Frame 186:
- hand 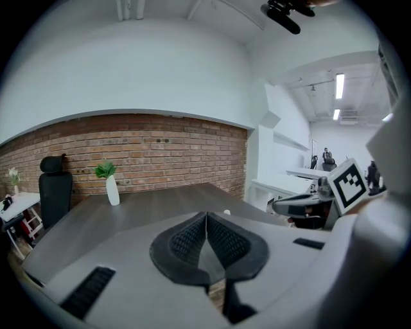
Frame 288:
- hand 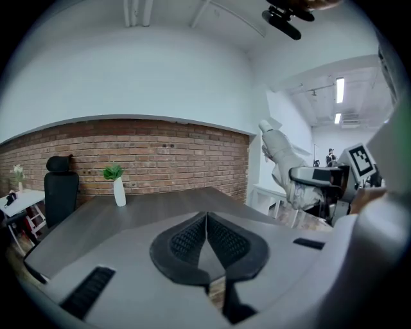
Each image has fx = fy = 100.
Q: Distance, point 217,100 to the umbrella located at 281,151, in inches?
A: That's roughly 38.7in.
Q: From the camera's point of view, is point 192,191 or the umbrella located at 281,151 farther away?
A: Point 192,191 is deeper.
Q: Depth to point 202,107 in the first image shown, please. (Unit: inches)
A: The camera is 32.5in from point 202,107 in the first image shown.
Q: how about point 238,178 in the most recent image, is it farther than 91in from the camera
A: No.
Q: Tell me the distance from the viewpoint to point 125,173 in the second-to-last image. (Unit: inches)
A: Roughly 27.4in.
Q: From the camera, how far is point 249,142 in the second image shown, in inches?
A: 53.5in or so.
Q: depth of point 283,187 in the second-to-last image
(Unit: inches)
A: Somewhere near 32.9in.
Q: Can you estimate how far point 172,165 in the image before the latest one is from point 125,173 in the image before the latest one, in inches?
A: ~16.8in
